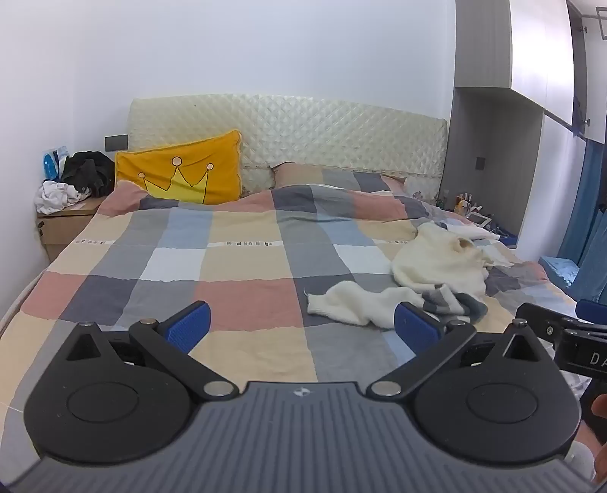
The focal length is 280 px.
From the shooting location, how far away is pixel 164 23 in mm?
1120

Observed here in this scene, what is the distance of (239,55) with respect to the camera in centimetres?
127.9

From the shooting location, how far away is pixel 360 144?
1458mm

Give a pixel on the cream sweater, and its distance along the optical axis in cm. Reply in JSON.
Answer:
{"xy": [440, 265], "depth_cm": 75.5}

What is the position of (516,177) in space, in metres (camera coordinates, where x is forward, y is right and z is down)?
(1.405, 1.334, -0.380)

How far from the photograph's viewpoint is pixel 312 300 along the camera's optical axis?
0.620 metres

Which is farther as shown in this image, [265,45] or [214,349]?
[265,45]

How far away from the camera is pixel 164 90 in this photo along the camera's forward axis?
4.214 feet

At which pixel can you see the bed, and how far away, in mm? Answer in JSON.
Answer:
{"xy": [235, 265], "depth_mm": 772}

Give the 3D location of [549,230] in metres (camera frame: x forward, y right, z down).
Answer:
(1.475, 1.745, -0.057)

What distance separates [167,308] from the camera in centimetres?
57.2

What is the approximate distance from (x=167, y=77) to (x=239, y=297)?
1347 mm

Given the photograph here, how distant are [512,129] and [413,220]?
3.483ft

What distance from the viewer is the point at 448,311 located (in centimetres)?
58.5

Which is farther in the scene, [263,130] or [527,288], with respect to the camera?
[263,130]

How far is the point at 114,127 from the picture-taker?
4.284ft

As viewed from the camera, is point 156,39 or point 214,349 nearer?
point 214,349

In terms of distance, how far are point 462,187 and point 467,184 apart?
0.164 feet

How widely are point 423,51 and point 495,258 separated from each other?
130.9 cm
